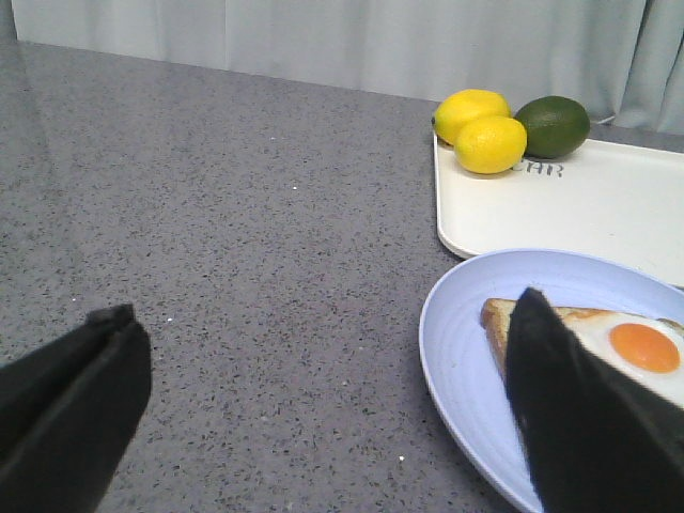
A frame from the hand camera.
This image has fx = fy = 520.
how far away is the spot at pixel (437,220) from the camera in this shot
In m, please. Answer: 0.445
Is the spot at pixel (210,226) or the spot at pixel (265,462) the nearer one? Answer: spot at pixel (265,462)
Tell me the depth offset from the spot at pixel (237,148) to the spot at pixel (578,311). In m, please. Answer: -0.198
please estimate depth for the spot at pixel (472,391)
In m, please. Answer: 0.314
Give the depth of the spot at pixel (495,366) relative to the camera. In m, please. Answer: 0.334
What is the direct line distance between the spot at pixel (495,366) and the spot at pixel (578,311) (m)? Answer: 0.068
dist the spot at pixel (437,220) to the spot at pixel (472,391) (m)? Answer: 0.168
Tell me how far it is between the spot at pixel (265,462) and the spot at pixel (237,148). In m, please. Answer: 0.350
